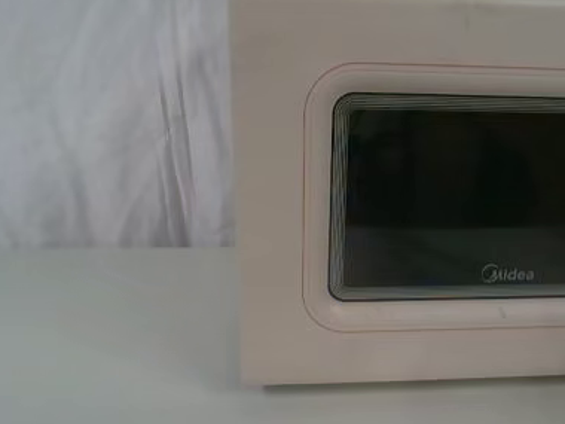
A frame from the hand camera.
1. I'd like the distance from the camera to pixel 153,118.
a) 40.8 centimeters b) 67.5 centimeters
b
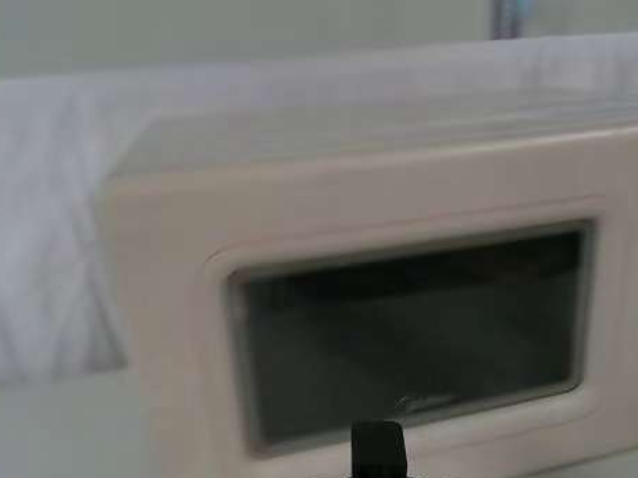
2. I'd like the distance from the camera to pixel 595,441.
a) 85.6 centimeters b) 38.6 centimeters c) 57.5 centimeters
b
